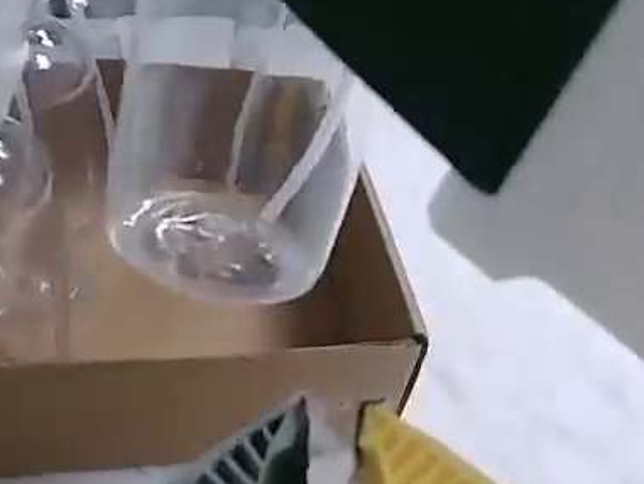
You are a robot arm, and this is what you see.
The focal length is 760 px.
Q: The box floor located at (78, 313) is how far from the camera? Use mm. Return JSON.
A: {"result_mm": 270}
Q: Quick one: depth of the spot at pixel (32, 437)? Use mm. Return JSON.
A: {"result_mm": 212}
Q: Let me know the depth of the spot at pixel (643, 168). Use mm. Return JSON.
A: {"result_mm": 70}
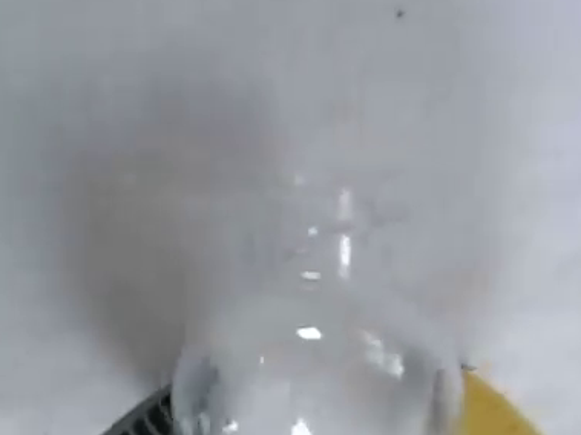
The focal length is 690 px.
Q: The spot at pixel (517, 400) is how far from the camera? Use mm. Return JSON.
A: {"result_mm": 139}
Q: Quick one: depth of the spot at pixel (315, 163)? Use mm. Return JSON.
A: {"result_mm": 122}
Q: Let me know the depth of the spot at pixel (201, 124). Use mm. Return JSON.
A: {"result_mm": 118}
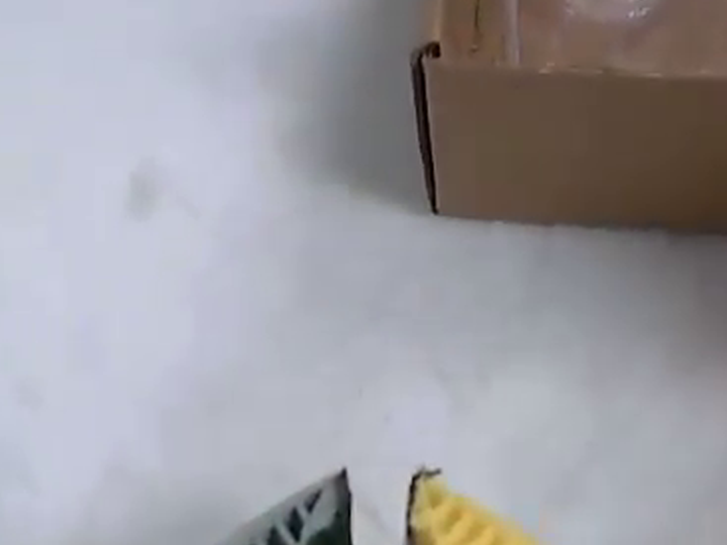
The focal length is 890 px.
Q: The spot at pixel (617, 80) is how far from the camera? Use mm. Return JSON.
A: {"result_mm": 164}
Q: Quick one: depth of the spot at pixel (260, 498)? Use mm. Return JSON.
A: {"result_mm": 176}
Q: Let me know the depth of the spot at pixel (149, 508). Use mm. Return JSON.
A: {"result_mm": 177}
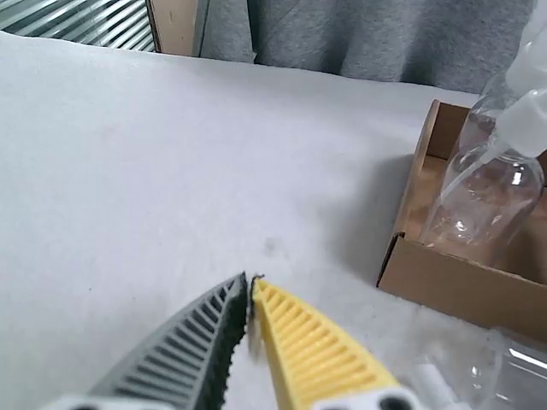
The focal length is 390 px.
Q: The box located at (453, 277) is how far from the camera? Use mm. Return JSON.
A: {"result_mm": 203}
Q: Quick one: depth of the spot at pixel (481, 71)? Use mm. Return JSON.
A: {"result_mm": 402}
Q: Let me know the depth of the spot at pixel (197, 73). Use mm. Return JSON.
A: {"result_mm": 446}
